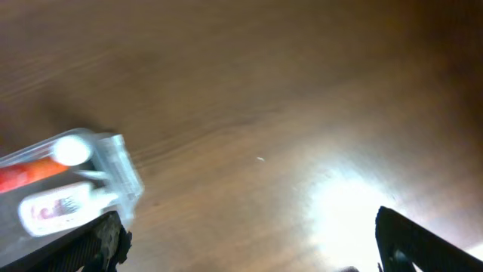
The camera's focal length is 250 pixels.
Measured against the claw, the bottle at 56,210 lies left.
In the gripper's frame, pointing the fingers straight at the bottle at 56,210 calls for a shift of 26.1 cm to the left and 16.8 cm down.
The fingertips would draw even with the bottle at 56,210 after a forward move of 19.5 cm.
